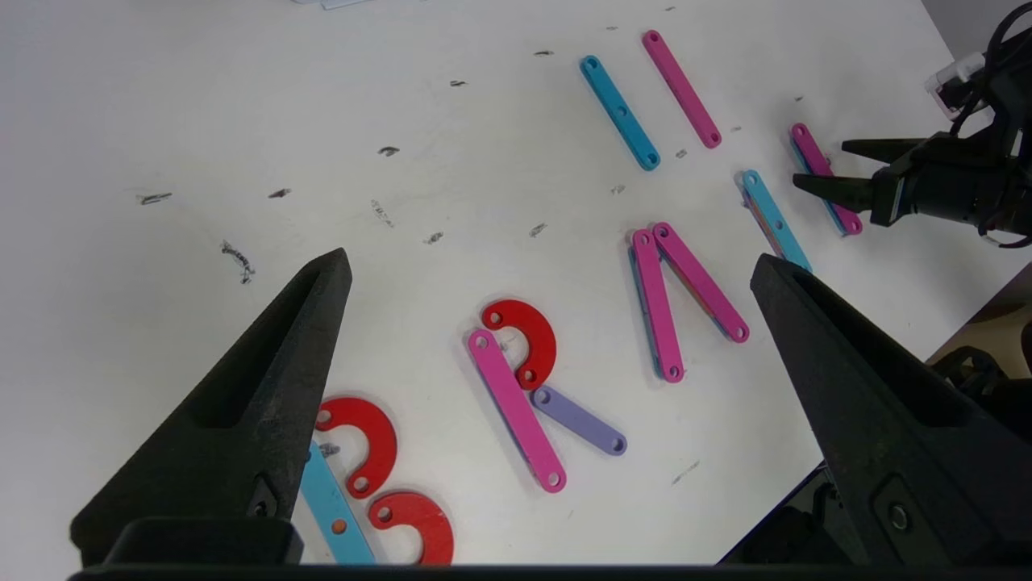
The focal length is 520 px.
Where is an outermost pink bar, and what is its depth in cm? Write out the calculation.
Position in the image: (682, 259)
Endpoints: (657, 224), (744, 342)
Size in pixels = sqrt((744 - 657)**2 + (342 - 224)**2) = 147 px
Physical size ~ 12.9 cm
Distance from the camera = focal length * physical size / size in pixels = 520 * 12.9 / 147 = 45.6 cm
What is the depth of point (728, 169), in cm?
50.6
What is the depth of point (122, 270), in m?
0.329
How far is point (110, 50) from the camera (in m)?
0.357
